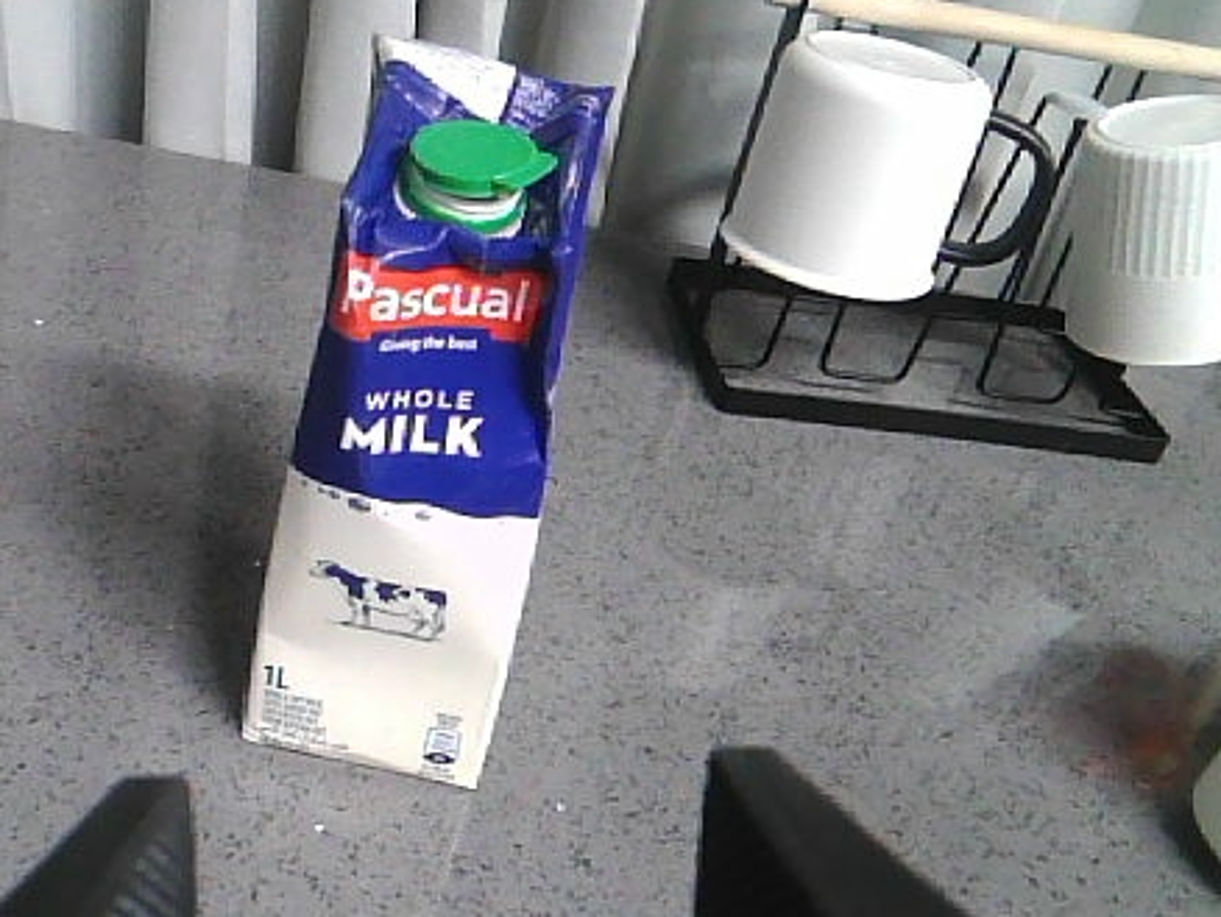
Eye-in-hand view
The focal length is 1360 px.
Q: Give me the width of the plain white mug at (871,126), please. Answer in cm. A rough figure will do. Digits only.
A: 13
